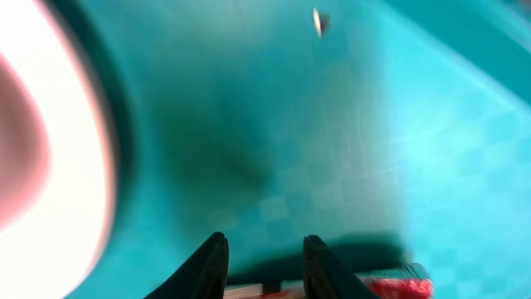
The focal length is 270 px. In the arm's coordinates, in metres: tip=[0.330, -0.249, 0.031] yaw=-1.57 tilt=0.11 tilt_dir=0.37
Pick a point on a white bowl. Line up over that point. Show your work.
White bowl: at (56, 156)
Going straight down, the gripper lands at: (267, 196)
Gap right in the picture ≈ -0.091 m
Gap up in the picture ≈ 0.022 m
Picture right, in the arm's axes = (cos(yaw), sin(yaw)) = (cos(-1.57), sin(-1.57)) = (0.001, -1.000)
Picture up, in the arm's axes = (-sin(yaw), cos(yaw)) = (1.000, 0.001)
Move = gap right × picture right + gap up × picture up = -0.091 × (0.001, -1.000) + 0.022 × (1.000, 0.001) = (0.022, 0.091) m
Goal = tip + move = (0.330, -0.249) + (0.022, 0.091) = (0.352, -0.158) m
Distance to move = √(0.022² + 0.091²) = 0.094 m
Lined up to begin with (within 0.02 m)? 0.094 ≥ 0.02, so no
